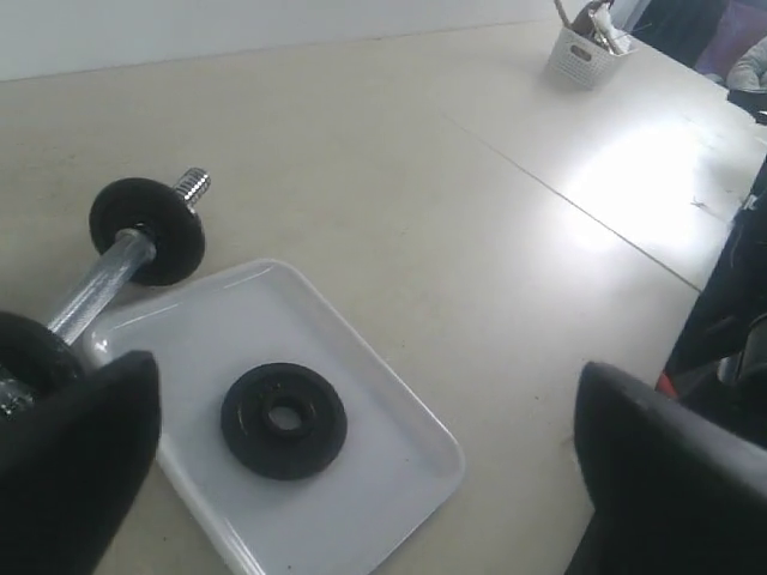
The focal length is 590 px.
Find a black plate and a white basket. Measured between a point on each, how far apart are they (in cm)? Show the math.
Black plate: pixel (284, 421), depth ≈ 43.2 cm
White basket: pixel (589, 47), depth ≈ 121.8 cm
Offset across the image ≈ 74.4 cm
Depth offset = 121.8 - 43.2 = 78.6 cm
Total distance = √(offset across the image² + depth offset²) = √(74.4² + 78.6²) = 108.2 cm
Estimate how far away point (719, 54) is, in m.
2.101
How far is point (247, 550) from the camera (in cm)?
36.4
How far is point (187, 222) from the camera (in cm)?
45.3
